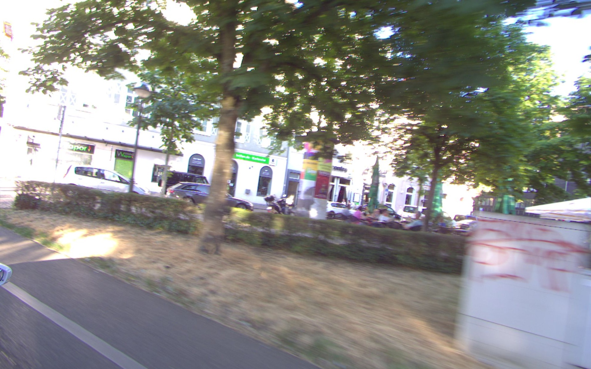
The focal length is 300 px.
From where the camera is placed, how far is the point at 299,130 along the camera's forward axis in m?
8.88

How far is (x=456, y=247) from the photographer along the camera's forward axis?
6745 millimetres

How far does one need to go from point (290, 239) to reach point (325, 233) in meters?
0.80

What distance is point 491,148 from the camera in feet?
34.7

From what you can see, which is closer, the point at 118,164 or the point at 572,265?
the point at 572,265

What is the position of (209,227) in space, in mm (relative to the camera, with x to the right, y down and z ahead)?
(-1478, 564, 5136)

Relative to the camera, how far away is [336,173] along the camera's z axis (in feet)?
103

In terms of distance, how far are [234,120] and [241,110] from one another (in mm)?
341

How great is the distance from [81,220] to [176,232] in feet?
8.54

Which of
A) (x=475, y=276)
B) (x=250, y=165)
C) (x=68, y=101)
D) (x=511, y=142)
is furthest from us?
(x=250, y=165)

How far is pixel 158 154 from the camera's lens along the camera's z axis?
79.1 feet

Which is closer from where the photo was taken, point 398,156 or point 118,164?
point 398,156

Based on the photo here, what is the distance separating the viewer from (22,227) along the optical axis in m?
6.61

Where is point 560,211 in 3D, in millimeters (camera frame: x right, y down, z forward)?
(13099, 890, 15057)

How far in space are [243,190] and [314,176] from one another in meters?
15.6

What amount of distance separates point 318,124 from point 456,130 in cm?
377

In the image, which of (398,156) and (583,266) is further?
(398,156)

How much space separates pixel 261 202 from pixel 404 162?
18.2 metres

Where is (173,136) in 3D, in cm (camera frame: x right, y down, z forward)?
(-576, -254, 1415)

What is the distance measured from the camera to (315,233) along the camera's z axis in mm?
6853

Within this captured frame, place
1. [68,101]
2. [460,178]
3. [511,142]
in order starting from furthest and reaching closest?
[68,101] > [460,178] > [511,142]

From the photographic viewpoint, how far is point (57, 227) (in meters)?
6.73

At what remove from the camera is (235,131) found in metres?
5.17
